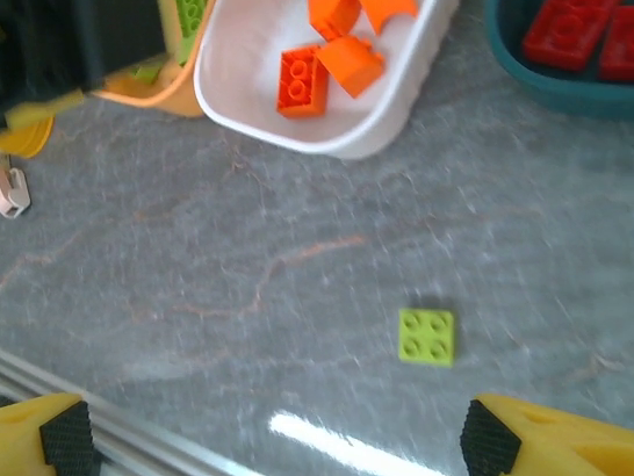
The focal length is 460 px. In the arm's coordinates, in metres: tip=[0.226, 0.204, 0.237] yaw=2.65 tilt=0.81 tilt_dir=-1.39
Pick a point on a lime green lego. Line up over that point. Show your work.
Lime green lego: at (425, 329)
Where the gripper would land: (473, 344)
Offset right in the picture: about -0.024 m
Offset up in the picture: about 0.010 m
Picture right, in the arm's axes = (cos(yaw), sin(yaw)) = (cos(2.65), sin(2.65)) = (-0.882, 0.472)
Picture up, in the arm's axes = (-sin(yaw), cos(yaw)) = (-0.472, -0.882)
Move = offset right * picture right + offset up * picture up = -0.024 * (-0.882, 0.472) + 0.010 * (-0.472, -0.882) = (0.016, -0.020) m
New position = tip + move = (0.226, 0.204) + (0.016, -0.020) = (0.242, 0.184) m
Distance to move = sqrt(0.016^2 + (-0.020)^2) = 0.026 m
Already lined up (within 0.02 m)? 0.026 >= 0.02, so no
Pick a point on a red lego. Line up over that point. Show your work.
Red lego: at (567, 29)
Where the gripper would land: (473, 344)
Offset right in the picture: about 0.064 m
Offset up in the picture: about 0.179 m
Picture right, in the arm's axes = (cos(yaw), sin(yaw)) = (cos(2.65), sin(2.65)) = (-0.882, 0.472)
Picture up, in the arm's axes = (-sin(yaw), cos(yaw)) = (-0.472, -0.882)
Move = offset right * picture right + offset up * picture up = 0.064 * (-0.882, 0.472) + 0.179 * (-0.472, -0.882) = (-0.141, -0.128) m
New position = tip + move = (0.226, 0.204) + (-0.141, -0.128) = (0.085, 0.076) m
Distance to move = sqrt((-0.141)^2 + (-0.128)^2) = 0.190 m
Already lined up (within 0.02 m)? 0.190 >= 0.02, so no
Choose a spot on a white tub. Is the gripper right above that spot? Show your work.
White tub: at (260, 15)
Where the gripper would land: (473, 344)
Offset right in the picture: about -0.137 m
Offset up in the picture: about 0.257 m
Picture right, in the arm's axes = (cos(yaw), sin(yaw)) = (cos(2.65), sin(2.65)) = (-0.882, 0.472)
Picture up, in the arm's axes = (-sin(yaw), cos(yaw)) = (-0.472, -0.882)
Move = offset right * picture right + offset up * picture up = -0.137 * (-0.882, 0.472) + 0.257 * (-0.472, -0.882) = (0.000, -0.291) m
New position = tip + move = (0.226, 0.204) + (0.000, -0.291) = (0.226, -0.087) m
Distance to move = sqrt(0.000^2 + (-0.291)^2) = 0.291 m
Lined up (within 0.02 m)? 0.291 >= 0.02, so no
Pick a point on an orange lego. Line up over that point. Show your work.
Orange lego: at (304, 78)
Where the gripper would land: (473, 344)
Offset right in the picture: about -0.102 m
Offset up in the picture: about 0.194 m
Picture right, in the arm's axes = (cos(yaw), sin(yaw)) = (cos(2.65), sin(2.65)) = (-0.882, 0.472)
Picture up, in the arm's axes = (-sin(yaw), cos(yaw)) = (-0.472, -0.882)
Move = offset right * picture right + offset up * picture up = -0.102 * (-0.882, 0.472) + 0.194 * (-0.472, -0.882) = (-0.002, -0.219) m
New position = tip + move = (0.226, 0.204) + (-0.002, -0.219) = (0.224, -0.015) m
Distance to move = sqrt((-0.002)^2 + (-0.219)^2) = 0.219 m
Already lined up (within 0.02 m)? 0.219 >= 0.02, so no
